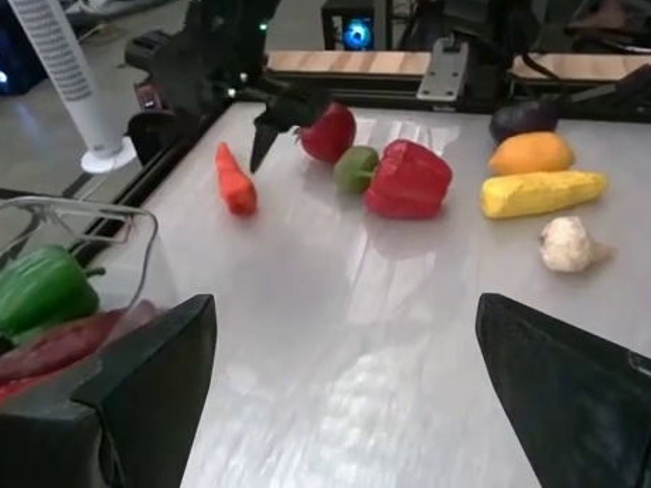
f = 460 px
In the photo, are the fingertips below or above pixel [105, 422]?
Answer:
above
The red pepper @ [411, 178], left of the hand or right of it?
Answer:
right
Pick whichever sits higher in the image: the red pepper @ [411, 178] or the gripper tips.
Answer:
the red pepper @ [411, 178]
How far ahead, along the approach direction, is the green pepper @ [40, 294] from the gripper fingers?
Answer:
22.0 centimetres
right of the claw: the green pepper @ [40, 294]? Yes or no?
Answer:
no
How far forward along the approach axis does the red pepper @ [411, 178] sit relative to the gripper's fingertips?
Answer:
31.8 centimetres
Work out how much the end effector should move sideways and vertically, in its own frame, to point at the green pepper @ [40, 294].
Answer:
21.6 centimetres to the left, 10.7 centimetres down
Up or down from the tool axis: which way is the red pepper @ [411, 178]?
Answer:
down
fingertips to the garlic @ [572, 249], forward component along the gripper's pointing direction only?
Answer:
24.4 centimetres
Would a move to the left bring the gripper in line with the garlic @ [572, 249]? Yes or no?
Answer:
no
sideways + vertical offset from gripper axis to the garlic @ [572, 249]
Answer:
20.4 centimetres to the right, 7.8 centimetres down
